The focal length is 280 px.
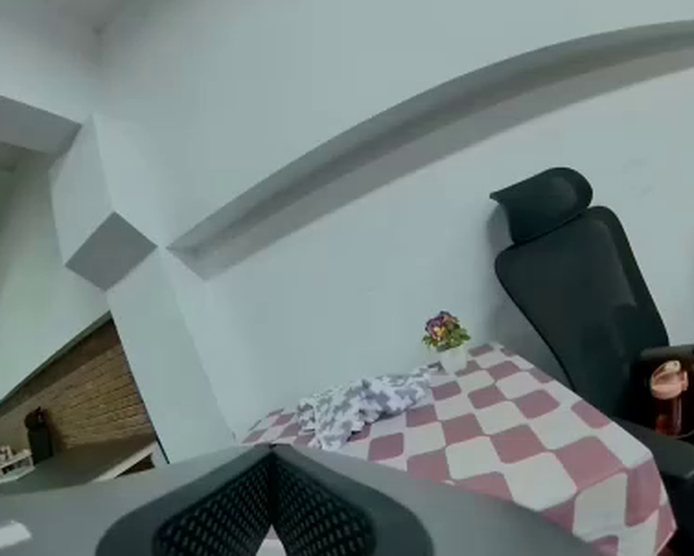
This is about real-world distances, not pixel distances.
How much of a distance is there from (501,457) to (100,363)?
1.893 meters

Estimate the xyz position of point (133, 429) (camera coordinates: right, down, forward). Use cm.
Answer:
(-120.0, 88.1, 113.4)

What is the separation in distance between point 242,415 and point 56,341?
1414 mm

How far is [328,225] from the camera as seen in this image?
948mm

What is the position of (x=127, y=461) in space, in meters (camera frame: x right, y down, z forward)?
(-0.968, 0.847, 0.838)

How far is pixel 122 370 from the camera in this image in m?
1.144

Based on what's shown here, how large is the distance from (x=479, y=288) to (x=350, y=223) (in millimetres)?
458

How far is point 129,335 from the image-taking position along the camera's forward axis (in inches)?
34.65

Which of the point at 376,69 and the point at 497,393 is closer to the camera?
the point at 497,393

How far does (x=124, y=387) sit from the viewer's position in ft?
3.751

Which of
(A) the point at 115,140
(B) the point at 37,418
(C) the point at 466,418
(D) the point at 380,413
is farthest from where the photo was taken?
(B) the point at 37,418

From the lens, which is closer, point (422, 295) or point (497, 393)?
point (497, 393)

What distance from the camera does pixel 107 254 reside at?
31.79 inches

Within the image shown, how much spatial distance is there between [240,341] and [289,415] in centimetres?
35.7

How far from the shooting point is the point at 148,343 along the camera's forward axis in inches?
33.90

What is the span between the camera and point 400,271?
91.5 centimetres

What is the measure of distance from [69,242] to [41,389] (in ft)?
6.255

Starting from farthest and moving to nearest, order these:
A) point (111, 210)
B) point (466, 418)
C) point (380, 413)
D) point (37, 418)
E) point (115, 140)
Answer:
point (37, 418) > point (115, 140) > point (111, 210) > point (380, 413) > point (466, 418)

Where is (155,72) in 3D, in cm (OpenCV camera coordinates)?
(-76.5, -94.7, 89.5)

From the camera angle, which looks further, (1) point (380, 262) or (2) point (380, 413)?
(1) point (380, 262)

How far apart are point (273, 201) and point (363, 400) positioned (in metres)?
0.740

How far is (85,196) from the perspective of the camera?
74.3cm

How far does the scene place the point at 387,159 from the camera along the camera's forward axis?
0.919m
